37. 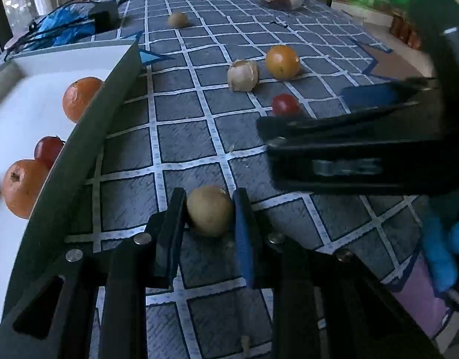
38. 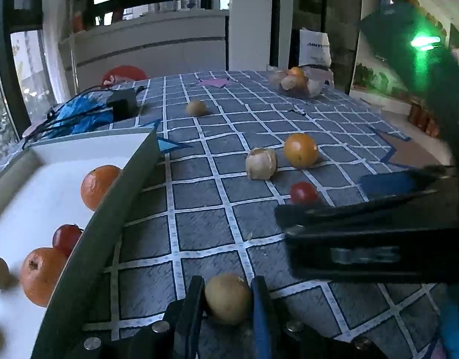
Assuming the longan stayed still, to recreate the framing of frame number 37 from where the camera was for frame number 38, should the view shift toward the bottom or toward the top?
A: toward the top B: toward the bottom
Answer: B
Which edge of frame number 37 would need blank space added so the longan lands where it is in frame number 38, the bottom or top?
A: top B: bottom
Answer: A
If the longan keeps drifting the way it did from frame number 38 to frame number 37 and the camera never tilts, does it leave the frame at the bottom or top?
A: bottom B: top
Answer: B
